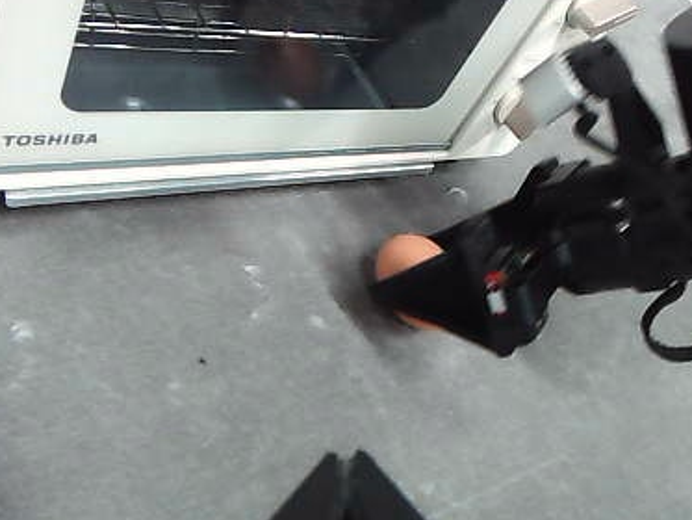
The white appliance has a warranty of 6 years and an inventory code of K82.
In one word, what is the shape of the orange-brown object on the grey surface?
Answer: Oval
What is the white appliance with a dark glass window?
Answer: A Toshiba oven
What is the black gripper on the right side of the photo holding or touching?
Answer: A brown egg
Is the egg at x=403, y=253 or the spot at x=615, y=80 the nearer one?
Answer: the spot at x=615, y=80
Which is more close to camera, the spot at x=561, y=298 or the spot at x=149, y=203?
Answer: the spot at x=149, y=203
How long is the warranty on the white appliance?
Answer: The white appliance has a warranty of 6 years.
